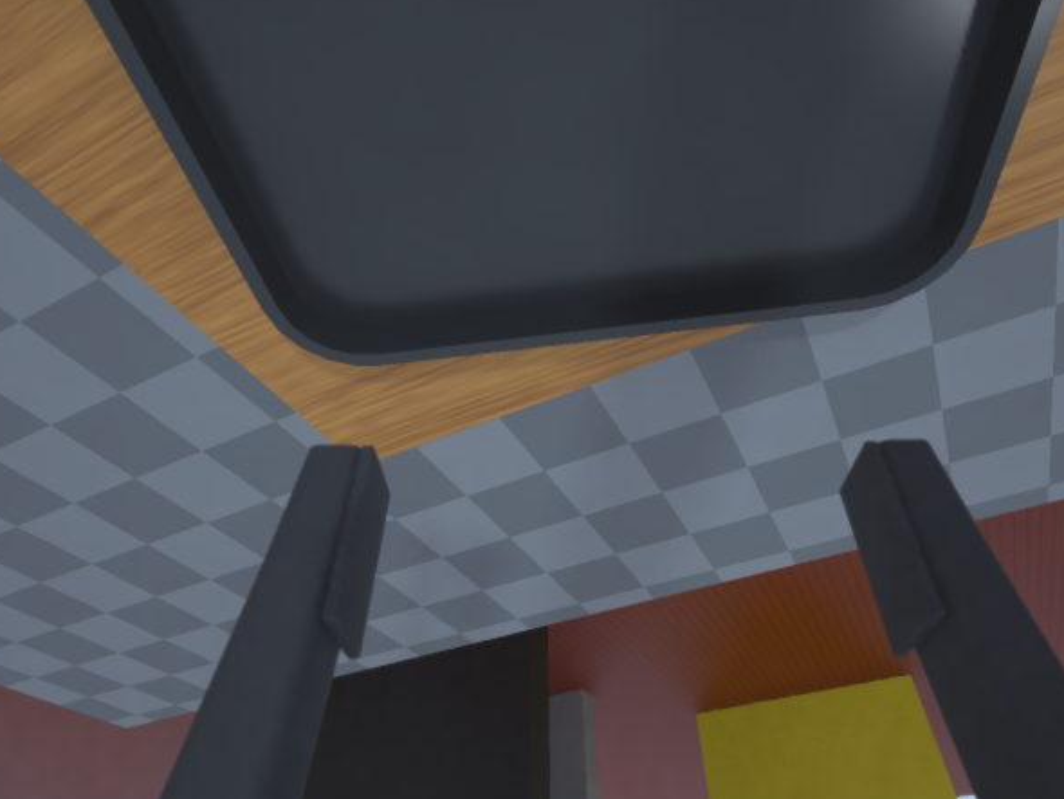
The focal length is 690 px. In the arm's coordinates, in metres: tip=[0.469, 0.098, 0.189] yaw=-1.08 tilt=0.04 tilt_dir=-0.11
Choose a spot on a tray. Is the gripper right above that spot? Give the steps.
Tray: pixel (579, 134)
Where the gripper would land: (576, 85)
Gap right in the picture ≈ 0.002 m
Gap up in the picture ≈ -0.018 m
Picture right, in the arm's axes = (cos(yaw), sin(yaw)) = (cos(-1.08), sin(-1.08)) = (0.471, -0.882)
Picture up, in the arm's axes = (-sin(yaw), cos(yaw)) = (0.882, 0.471)
Move = gap right × picture right + gap up × picture up = 0.002 × (0.471, -0.882) + (-0.018) × (0.882, 0.471) = (-0.015, -0.010) m
Target = tip + move = (0.469, 0.098) + (-0.015, -0.010) = (0.454, 0.088) m
Length of the move = √((-0.015)² + (-0.010)²) = 0.018 m
Lined up (within 0.02 m)? 0.018 < 0.02, so yes
